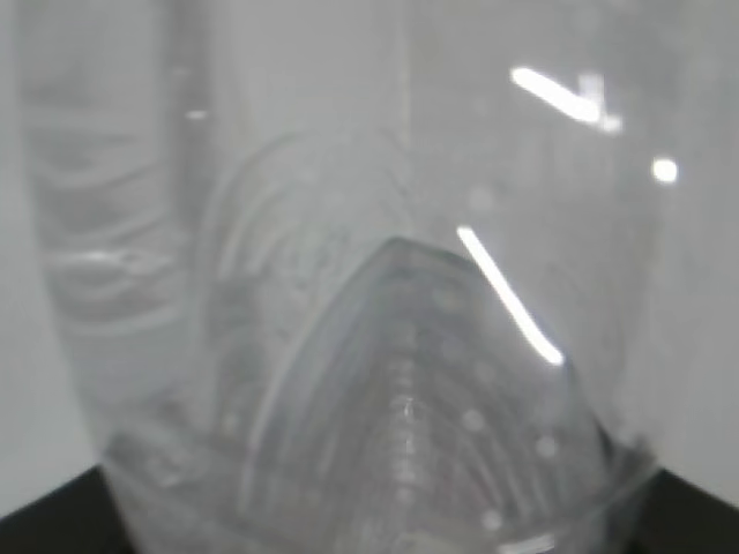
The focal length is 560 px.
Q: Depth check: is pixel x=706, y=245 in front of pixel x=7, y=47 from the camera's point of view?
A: no
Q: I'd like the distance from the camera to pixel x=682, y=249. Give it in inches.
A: 13.0 inches
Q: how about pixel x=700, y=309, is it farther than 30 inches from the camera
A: no
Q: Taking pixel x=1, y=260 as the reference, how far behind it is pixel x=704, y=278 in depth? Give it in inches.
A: 1.7 inches
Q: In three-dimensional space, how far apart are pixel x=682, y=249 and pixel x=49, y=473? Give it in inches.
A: 14.8 inches
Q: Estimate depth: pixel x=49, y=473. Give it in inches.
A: 12.3 inches
